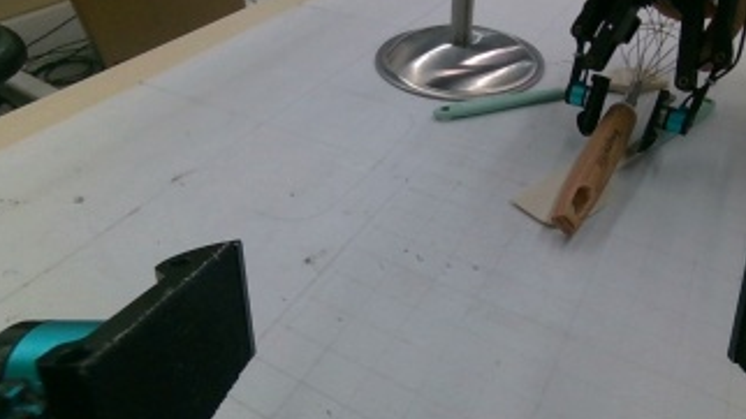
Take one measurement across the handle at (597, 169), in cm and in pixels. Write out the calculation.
Physical size ≈ 2.4 cm
Edges: (577, 158), (611, 177)
Size in pixels = √((611 - 577)² + (177 - 158)²) = 39 px
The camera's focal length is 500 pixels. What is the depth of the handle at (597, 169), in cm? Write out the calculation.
Distance from the camera = focal length · physical size / size in pixels = 500 · 2.4 / 39 = 30.8 cm
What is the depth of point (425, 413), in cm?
20.9
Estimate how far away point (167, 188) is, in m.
0.31
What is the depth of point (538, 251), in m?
0.28
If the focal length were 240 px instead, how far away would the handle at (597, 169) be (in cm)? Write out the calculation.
Distance from the camera = focal length · physical size / size in pixels = 240 · 2.4 / 39 = 14.8 cm
